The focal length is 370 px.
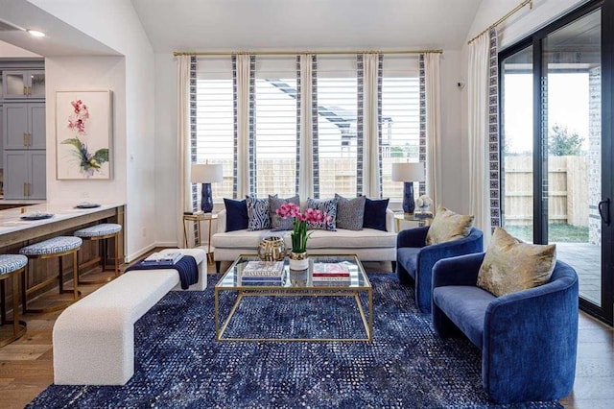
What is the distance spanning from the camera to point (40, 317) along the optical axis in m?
3.26

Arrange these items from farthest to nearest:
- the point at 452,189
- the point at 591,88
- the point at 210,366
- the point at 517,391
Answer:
1. the point at 452,189
2. the point at 591,88
3. the point at 210,366
4. the point at 517,391

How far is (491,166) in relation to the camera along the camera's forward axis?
15.8ft

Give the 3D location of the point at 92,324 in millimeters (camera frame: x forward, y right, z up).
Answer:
(2188, -1269, -713)

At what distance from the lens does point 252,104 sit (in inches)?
225

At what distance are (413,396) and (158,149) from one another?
5.19 meters

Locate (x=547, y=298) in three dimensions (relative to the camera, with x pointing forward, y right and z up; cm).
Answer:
(196, 127, -50)

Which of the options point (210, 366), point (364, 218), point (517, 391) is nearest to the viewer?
point (517, 391)

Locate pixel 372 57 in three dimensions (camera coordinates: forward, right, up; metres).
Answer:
(5.60, 1.00, 2.23)

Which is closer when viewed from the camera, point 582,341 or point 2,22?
point 582,341

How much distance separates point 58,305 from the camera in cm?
346

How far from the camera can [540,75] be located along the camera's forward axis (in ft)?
13.0

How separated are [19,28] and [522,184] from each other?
18.9 ft

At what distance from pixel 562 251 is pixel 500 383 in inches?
93.4

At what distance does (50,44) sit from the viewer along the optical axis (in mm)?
4363

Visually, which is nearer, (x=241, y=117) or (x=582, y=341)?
(x=582, y=341)

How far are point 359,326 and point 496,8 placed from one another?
4.36 metres

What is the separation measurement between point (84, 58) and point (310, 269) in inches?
165

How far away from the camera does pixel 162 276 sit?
298cm

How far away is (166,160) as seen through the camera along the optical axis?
5.88 metres

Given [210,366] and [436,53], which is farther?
[436,53]

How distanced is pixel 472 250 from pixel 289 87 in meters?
3.73

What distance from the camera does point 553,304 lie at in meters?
1.97
